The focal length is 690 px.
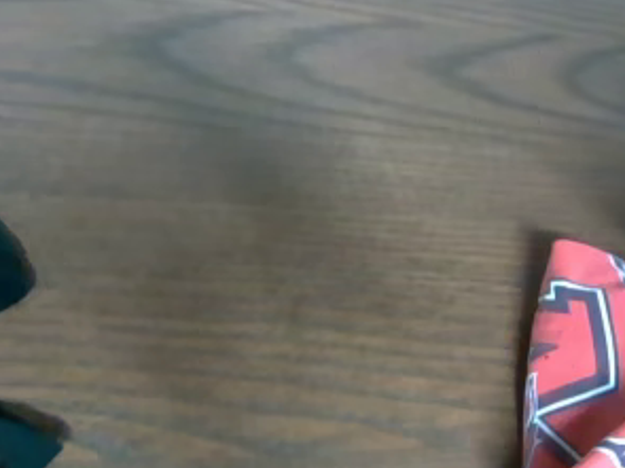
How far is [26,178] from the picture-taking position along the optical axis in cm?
39.2

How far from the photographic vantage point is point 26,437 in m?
0.319

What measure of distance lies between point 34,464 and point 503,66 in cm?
37.7

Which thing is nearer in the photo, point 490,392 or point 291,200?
point 490,392

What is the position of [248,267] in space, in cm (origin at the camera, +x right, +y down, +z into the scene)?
(-3.5, 1.9, 38.6)

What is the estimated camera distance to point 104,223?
0.386 metres

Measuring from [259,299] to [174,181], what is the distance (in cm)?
8.8

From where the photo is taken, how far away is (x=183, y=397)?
1.152ft

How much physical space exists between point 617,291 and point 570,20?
249 millimetres

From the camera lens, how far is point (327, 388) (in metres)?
0.362

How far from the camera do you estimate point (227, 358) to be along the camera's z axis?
0.362 metres

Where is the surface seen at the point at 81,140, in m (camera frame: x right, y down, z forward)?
(-0.134, -0.054, 0.407)

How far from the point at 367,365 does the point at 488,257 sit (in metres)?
0.103

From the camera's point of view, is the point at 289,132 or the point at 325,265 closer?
the point at 325,265

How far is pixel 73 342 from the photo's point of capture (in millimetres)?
356

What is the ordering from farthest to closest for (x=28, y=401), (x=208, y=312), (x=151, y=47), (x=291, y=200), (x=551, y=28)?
(x=551, y=28), (x=151, y=47), (x=291, y=200), (x=208, y=312), (x=28, y=401)

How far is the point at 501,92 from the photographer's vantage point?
46.7cm

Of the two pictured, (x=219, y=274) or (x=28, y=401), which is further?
(x=219, y=274)

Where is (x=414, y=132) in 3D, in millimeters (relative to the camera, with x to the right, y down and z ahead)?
(66, -65, 441)

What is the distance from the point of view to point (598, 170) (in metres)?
0.449

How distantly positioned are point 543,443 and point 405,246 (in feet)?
0.434

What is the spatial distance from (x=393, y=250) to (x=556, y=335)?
0.103m

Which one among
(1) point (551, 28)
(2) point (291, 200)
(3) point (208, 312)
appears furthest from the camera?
(1) point (551, 28)
